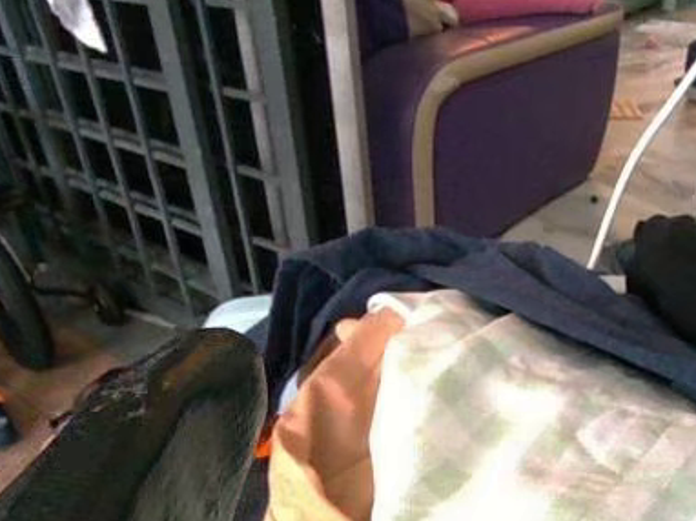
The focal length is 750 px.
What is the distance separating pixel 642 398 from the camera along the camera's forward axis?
0.244 m

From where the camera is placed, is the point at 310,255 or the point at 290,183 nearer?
the point at 310,255

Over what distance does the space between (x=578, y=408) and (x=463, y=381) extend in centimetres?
4.1

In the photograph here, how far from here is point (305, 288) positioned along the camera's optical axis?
0.357 metres

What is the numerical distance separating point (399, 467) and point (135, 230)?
4.362 feet

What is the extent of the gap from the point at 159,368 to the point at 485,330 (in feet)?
0.696

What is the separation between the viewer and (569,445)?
22.6 cm

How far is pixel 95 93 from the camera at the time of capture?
54.65 inches

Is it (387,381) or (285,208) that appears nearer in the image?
(387,381)

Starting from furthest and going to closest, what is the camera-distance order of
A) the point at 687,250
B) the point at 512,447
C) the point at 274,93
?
the point at 274,93 > the point at 687,250 > the point at 512,447

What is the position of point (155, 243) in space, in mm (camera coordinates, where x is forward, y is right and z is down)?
(1506, -366, -31)

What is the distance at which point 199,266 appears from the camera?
143.2cm

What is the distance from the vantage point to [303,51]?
1163 mm

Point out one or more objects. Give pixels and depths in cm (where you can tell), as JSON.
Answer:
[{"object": "purple sofa", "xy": [494, 90]}, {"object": "navy garment", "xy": [476, 274], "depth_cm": 33.2}]

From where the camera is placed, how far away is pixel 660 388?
25.2cm

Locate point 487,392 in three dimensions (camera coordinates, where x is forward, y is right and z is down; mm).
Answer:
(252, 48, 46)

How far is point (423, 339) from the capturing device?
28.0 cm
